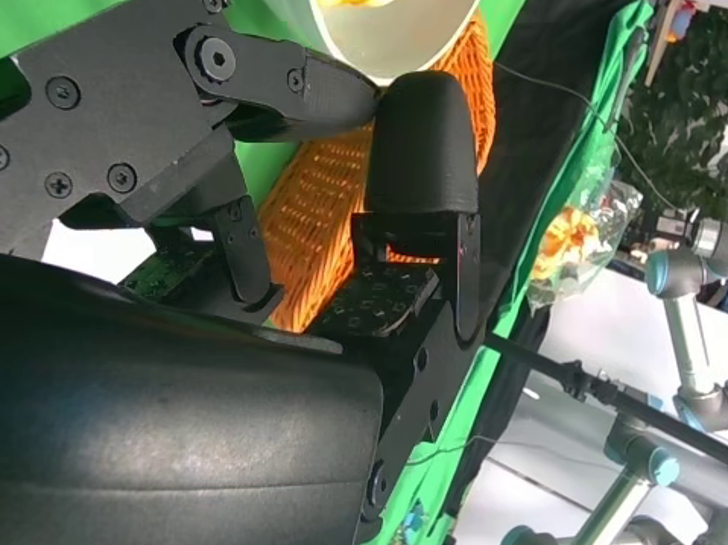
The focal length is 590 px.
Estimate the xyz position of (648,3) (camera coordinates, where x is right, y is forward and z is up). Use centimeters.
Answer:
(52.1, 102.4, 49.3)

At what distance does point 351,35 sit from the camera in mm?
339

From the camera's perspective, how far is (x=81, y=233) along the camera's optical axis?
28.6 centimetres

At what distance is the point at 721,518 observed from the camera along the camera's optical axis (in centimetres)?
136.5

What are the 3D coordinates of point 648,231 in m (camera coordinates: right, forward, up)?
(0.535, 1.081, 0.077)

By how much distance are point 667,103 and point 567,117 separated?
2711 mm

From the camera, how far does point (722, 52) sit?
3111 mm

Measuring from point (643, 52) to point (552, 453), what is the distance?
1035mm

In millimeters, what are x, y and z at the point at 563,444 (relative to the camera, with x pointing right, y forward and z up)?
(511, 1511, -439)

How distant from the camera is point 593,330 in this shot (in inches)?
68.07

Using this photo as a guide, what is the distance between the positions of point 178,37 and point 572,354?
1.762m

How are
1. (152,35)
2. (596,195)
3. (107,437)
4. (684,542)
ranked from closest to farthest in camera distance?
(107,437), (152,35), (596,195), (684,542)

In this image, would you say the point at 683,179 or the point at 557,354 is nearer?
the point at 557,354

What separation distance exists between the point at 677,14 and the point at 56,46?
2.895m

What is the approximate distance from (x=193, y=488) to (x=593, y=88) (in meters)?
1.034

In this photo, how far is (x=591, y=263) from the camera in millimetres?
987

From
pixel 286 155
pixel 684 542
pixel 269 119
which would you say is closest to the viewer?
pixel 269 119

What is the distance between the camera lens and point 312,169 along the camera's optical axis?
1.331 feet

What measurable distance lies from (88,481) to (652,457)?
1361mm

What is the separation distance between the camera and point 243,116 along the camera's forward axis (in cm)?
12.9

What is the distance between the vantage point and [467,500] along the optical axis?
165.3 cm

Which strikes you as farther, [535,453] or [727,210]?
[727,210]

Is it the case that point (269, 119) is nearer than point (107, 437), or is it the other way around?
point (107, 437)
